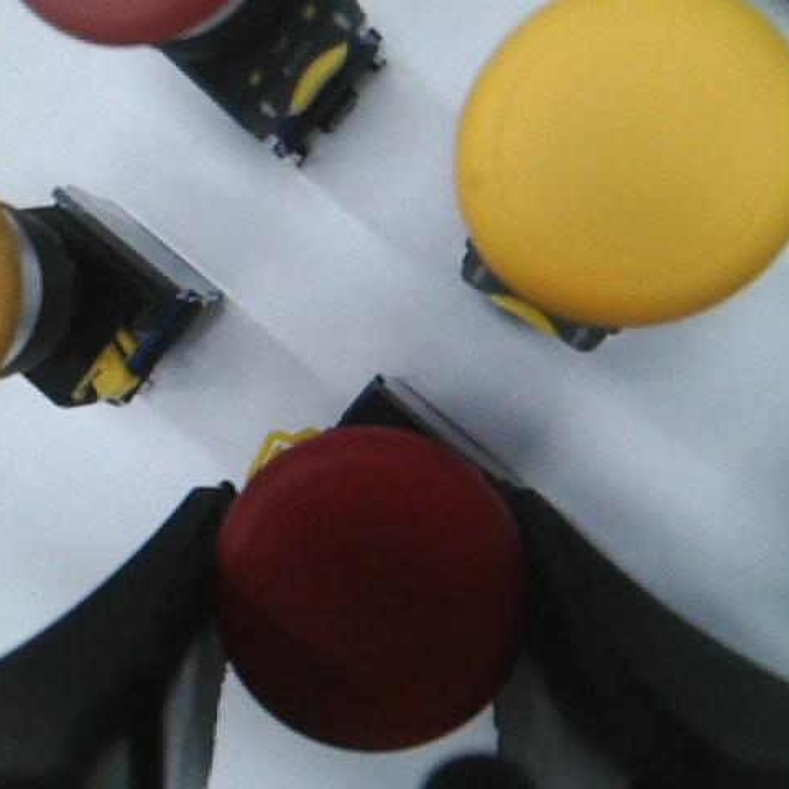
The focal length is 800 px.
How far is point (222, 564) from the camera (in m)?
0.10
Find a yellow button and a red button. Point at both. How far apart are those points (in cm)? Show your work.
Yellow button: at (640, 148), depth ≈ 8.7 cm
Red button: at (372, 576), depth ≈ 9.6 cm
Difference in the image plane ≈ 5.6 cm
Depth difference = 9.6 - 8.7 = 0.9 cm
Total distance = √(difference in the image plane² + depth difference²) = √(5.6² + 0.9²) = 5.7 cm
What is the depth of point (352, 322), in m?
0.17
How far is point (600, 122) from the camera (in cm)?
8.7
